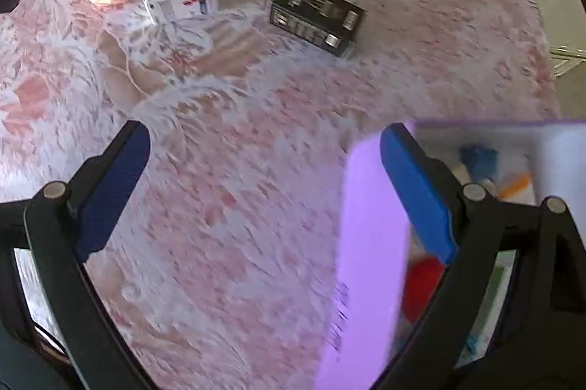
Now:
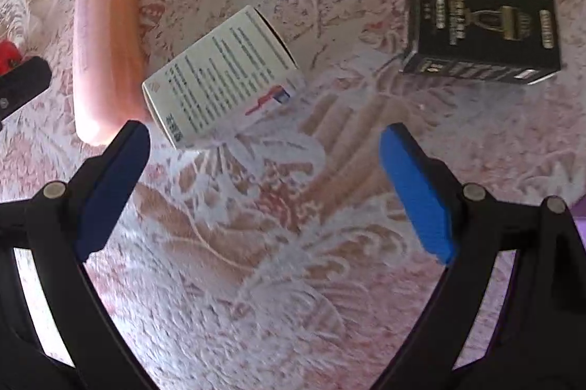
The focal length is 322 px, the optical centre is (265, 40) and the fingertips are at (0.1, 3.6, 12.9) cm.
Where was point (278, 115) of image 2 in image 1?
[197, 19]
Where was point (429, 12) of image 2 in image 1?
out of view
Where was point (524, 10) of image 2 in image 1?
[339, 7]
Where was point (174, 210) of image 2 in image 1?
[119, 50]
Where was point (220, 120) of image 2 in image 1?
out of view
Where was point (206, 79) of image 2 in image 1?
out of view
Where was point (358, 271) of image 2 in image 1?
[205, 116]
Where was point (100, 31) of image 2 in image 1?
out of view
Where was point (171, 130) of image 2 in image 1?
out of view
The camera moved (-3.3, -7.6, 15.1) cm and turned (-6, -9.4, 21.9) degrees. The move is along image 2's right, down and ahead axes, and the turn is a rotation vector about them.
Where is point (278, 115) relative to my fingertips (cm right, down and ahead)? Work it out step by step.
Match in image 1: (197, 19)
Lens distortion: small
With the camera's turn undone = (197, 19) rotated by (6, 9.4, -21.9) degrees = (240, 3)
Shift in y = 3 - 115 = -112 px
Pixels from centre = 3 - 40 = -37 px
Depth = (focal length * move down - pixels from centre * move ahead) / shift = (322 * (-7.6) - (-37) * 15.1) / (-112) = (-2447.2 - (-558.7)) / (-112) = -1888.5 / (-112) = 16.9 cm
Right of the camera = (x - centre x) * depth / focal length = (278 - 265) * 16.9 / 322 = 0.7 cm
Down from the camera = (y - centre y) * depth / focal length = (115 - 40) * 16.9 / 322 = 3.9 cm
From the fingertips = (right, down, depth) - fingertips = (0.7, 3.9, 16.9) - (0.1, 3.6, 12.9) = (0.6, 0.3, 4.0) cm
Between the fingers? no
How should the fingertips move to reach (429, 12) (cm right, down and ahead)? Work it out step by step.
Match in image 1: out of view, so can't triangulate
Estimated depth ≈ 12.8 cm
Right of the camera ≈ 7.2 cm
Down from the camera ≈ -1.2 cm
From the fingertips = (right, down, depth) - fingertips = (7.2, -1.2, 12.8) - (0.1, 3.6, 12.9) = (7.1, -4.8, -0.1) cm
Between the fingers? no
